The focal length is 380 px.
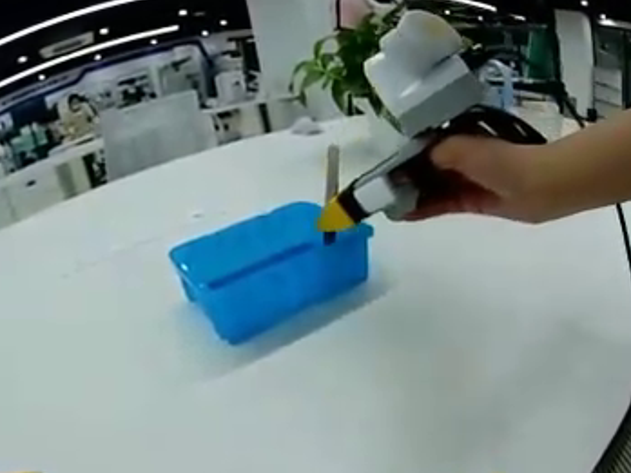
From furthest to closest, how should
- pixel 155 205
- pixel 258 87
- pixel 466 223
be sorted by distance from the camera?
pixel 258 87 → pixel 155 205 → pixel 466 223

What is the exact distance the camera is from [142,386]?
0.268 metres

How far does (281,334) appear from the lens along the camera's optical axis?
315mm

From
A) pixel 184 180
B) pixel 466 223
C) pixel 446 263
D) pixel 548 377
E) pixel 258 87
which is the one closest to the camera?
pixel 548 377

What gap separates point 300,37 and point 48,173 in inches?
90.60

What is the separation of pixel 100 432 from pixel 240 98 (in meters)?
3.557

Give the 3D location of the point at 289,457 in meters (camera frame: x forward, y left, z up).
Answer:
(0.205, 0.012, -0.134)

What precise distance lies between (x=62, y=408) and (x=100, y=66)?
5303mm

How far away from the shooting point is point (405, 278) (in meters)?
0.378

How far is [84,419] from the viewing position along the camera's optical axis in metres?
0.235

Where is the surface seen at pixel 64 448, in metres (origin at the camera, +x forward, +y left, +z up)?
(0.206, 0.184, -0.154)

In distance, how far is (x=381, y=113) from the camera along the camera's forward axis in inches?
28.76

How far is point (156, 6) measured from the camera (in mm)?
4201

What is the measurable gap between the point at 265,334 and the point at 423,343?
13.3cm

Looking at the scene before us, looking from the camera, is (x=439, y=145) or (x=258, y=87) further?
(x=258, y=87)

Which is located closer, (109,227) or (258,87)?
(109,227)

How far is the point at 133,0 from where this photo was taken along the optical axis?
3.675m

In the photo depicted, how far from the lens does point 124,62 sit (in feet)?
14.126

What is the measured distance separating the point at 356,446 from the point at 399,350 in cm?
9.3

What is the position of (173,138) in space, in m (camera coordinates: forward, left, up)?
(1.580, 0.610, 0.451)

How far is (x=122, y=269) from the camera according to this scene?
467mm

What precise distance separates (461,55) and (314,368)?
25.1 cm
